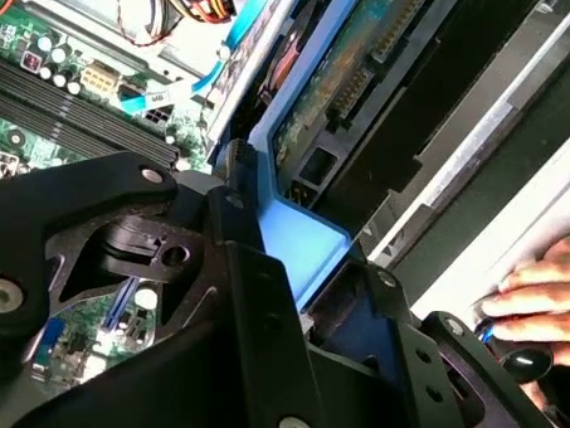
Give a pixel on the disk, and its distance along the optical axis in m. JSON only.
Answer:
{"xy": [352, 54], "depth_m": 0.129}

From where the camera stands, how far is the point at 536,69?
6.68 inches

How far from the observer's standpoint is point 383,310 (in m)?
0.114

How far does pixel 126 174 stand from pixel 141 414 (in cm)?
5.5

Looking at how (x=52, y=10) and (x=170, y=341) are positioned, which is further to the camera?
(x=52, y=10)

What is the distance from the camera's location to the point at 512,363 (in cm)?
41.5

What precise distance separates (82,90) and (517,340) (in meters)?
0.378

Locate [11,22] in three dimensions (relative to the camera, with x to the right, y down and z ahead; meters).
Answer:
(-0.162, -0.114, 0.286)

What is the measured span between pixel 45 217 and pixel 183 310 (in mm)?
35

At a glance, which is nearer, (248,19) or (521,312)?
(248,19)

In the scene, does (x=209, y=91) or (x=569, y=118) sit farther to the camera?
(x=209, y=91)

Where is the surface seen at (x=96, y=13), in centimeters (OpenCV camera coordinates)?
(-11.4, -12.2, 29.6)

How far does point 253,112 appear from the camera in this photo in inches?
7.39

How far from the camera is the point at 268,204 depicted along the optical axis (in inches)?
5.17

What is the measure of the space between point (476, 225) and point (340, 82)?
0.300ft

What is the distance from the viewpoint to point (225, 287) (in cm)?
8.7

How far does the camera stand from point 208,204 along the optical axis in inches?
4.50

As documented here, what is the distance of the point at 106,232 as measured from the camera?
102mm
